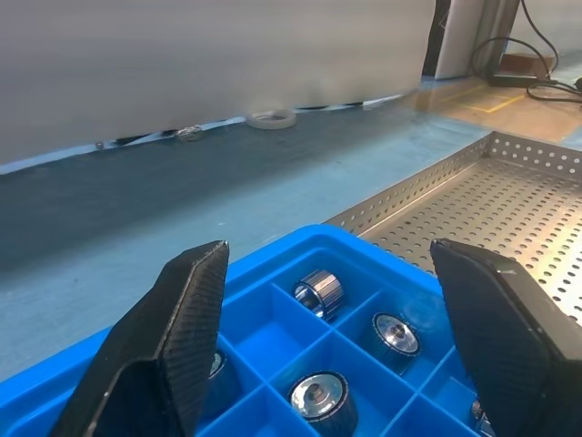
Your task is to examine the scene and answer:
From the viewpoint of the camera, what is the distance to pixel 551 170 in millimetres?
486

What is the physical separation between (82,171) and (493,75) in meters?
1.02

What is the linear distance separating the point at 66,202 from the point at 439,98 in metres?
0.78

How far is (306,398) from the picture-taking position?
7.33 inches

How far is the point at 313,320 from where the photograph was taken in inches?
8.78

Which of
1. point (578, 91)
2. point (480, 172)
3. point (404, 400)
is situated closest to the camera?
point (404, 400)

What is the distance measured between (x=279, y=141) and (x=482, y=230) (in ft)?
1.06

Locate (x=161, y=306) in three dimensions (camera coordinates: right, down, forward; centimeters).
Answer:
(-2.6, 1.7, 7.1)

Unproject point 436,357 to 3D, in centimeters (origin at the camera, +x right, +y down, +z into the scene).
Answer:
(9.1, 8.5, 22.4)

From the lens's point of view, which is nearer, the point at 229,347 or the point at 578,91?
the point at 229,347

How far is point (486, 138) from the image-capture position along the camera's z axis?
52.3cm

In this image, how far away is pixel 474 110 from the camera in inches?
29.48

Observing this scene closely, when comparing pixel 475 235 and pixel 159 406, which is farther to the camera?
pixel 475 235

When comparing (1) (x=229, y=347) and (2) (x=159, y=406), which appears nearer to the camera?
(2) (x=159, y=406)

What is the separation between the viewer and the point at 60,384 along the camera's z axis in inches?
6.44

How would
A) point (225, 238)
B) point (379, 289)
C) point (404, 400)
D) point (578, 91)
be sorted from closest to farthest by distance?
1. point (404, 400)
2. point (379, 289)
3. point (225, 238)
4. point (578, 91)

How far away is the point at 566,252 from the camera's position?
337 millimetres

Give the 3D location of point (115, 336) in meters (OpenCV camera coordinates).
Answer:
(-0.033, 0.021, 0.066)

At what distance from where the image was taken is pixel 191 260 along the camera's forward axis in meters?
0.09

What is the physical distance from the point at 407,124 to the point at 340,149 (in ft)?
0.65

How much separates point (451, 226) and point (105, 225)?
35.3cm

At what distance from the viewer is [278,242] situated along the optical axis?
0.26 meters

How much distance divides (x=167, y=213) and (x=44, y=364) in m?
0.22
